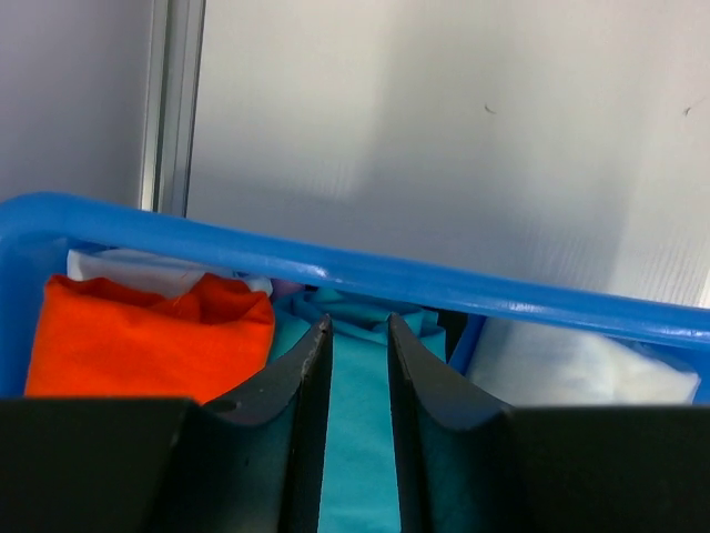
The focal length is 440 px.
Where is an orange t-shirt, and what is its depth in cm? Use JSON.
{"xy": [109, 339], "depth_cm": 19.5}
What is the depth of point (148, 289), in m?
0.22
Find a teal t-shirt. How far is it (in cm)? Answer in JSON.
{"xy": [358, 500], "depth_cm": 25.8}
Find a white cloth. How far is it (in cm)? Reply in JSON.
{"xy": [141, 271], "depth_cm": 21.5}
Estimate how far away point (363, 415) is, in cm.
24.2
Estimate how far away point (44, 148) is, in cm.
23.3
